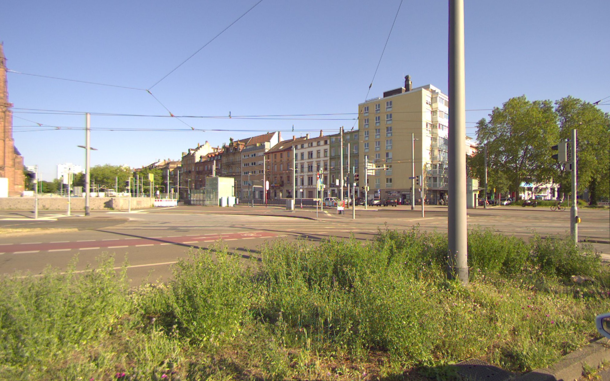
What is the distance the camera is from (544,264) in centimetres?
579

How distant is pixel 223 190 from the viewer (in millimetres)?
46527

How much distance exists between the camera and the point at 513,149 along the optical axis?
5644 centimetres

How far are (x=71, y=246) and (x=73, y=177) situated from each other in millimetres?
19667

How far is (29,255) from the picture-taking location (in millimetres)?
7534

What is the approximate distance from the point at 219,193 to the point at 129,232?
3431 centimetres

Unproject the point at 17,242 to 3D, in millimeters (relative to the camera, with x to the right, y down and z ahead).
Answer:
(-8571, 1409, 9260)

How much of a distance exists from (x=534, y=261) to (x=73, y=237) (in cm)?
1333

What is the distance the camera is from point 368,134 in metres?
72.0

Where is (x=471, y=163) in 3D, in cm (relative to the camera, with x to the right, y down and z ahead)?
(3277, -572, 6238)

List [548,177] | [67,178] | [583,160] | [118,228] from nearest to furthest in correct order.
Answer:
[118,228]
[67,178]
[583,160]
[548,177]

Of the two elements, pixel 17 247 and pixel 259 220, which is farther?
pixel 259 220

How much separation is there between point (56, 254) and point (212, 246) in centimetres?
372

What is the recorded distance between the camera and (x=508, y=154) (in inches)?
2255

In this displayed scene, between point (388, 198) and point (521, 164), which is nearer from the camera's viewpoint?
point (388, 198)

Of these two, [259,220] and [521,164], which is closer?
[259,220]

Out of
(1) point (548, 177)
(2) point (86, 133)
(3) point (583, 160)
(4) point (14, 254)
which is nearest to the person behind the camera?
(4) point (14, 254)

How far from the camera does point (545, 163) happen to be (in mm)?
62076

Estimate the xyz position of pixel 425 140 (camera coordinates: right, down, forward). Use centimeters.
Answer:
(2489, -1046, 6560)

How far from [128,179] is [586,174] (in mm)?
82708

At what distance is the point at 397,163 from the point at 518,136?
2161cm

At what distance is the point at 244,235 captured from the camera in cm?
1158

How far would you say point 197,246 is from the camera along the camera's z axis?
30.1 feet
